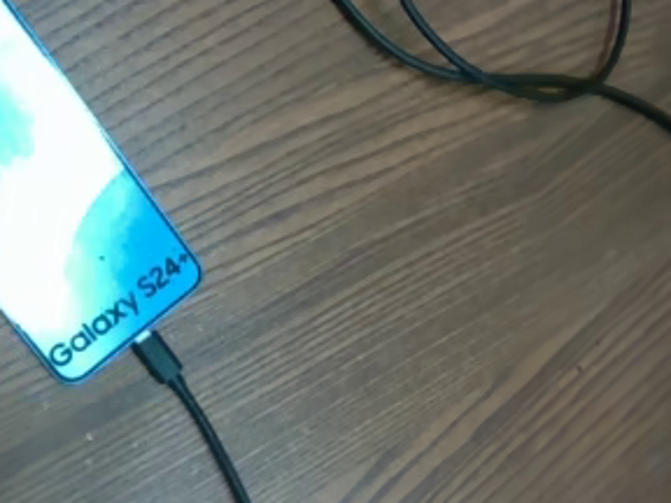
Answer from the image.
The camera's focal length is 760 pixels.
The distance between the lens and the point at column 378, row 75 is 14 inches.
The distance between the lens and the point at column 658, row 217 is 17 inches.
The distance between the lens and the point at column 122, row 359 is 12 inches.
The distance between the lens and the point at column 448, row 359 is 15 inches.
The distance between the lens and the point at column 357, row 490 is 14 inches.
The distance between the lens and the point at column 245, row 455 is 13 inches.
